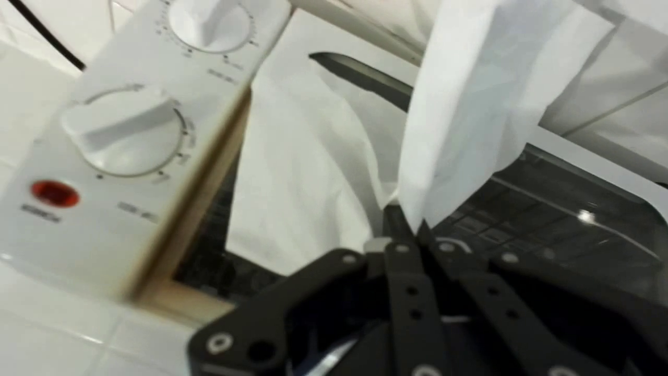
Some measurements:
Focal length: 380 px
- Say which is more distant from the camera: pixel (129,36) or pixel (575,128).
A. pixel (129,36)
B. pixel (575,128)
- B. pixel (575,128)
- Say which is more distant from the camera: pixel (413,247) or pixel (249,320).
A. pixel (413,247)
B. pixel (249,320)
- A. pixel (413,247)
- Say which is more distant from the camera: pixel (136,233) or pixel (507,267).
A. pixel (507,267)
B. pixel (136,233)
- B. pixel (136,233)
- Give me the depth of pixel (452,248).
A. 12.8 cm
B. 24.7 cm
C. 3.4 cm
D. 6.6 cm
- A. 12.8 cm
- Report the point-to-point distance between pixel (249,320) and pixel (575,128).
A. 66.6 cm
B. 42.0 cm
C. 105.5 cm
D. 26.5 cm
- D. 26.5 cm
